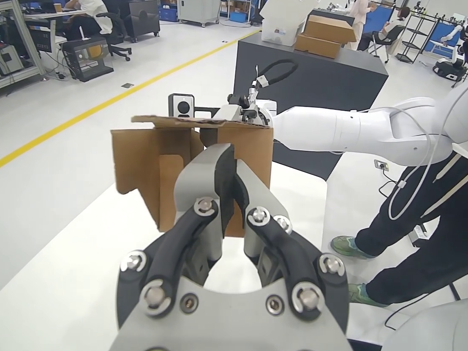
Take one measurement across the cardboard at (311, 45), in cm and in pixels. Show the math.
True size ≈ 21.2 cm
Endpoints: (296, 41), (338, 52)
Size in the image = √((338 − 296)² + (52 − 41)²) = 43 px
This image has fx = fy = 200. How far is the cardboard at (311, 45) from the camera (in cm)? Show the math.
Depth = focal length × true size / size in the image = 200 × 21.2 / 43 = 98.6 cm
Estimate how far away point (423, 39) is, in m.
4.865
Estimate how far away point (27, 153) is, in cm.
151.6
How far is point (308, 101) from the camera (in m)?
1.066
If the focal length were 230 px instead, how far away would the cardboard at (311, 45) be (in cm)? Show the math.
Depth = focal length × true size / size in the image = 230 × 21.2 / 43 = 113.4 cm
